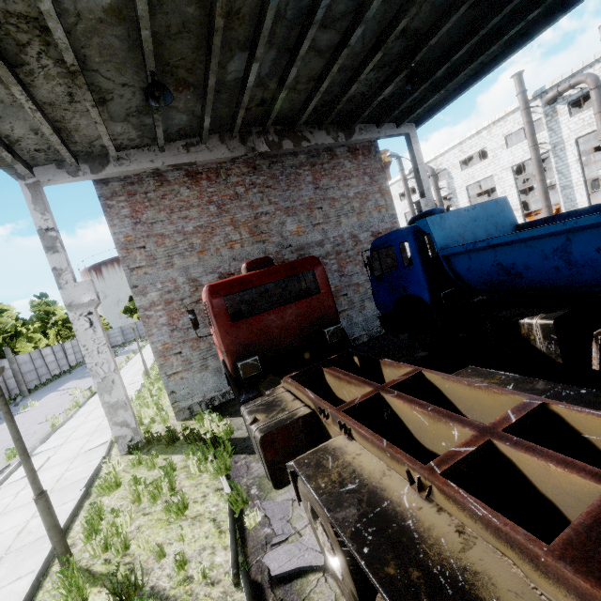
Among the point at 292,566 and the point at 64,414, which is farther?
the point at 64,414

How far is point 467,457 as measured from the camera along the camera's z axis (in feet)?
7.60

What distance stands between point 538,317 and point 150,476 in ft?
27.6

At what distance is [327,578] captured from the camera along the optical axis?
3.38 m

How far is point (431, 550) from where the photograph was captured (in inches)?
75.0

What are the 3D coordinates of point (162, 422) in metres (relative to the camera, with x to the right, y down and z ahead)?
(-4.42, 3.91, 9.66)

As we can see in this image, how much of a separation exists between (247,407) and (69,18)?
675 centimetres

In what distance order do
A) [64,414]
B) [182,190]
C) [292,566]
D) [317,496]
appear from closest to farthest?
[317,496] → [292,566] → [182,190] → [64,414]

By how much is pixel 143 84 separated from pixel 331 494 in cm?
831

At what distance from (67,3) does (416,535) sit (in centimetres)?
774

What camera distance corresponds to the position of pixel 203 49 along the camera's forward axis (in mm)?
6191

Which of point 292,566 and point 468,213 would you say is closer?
point 292,566

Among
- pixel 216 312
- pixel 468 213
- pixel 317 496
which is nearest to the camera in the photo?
pixel 317 496

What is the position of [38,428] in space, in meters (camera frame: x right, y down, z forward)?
(-12.17, 5.97, 13.98)

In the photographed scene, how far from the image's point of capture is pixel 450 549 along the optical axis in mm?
1878

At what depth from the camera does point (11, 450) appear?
424 inches

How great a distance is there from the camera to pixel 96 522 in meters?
5.46

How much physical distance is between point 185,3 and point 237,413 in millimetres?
9132

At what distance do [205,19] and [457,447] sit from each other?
7.72 m

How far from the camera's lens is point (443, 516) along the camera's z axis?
2107 millimetres

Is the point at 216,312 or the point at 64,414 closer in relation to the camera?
the point at 216,312

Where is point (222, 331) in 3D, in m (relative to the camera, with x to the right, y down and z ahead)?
(-1.66, 0.67, 6.37)

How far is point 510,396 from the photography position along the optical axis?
9.62 feet
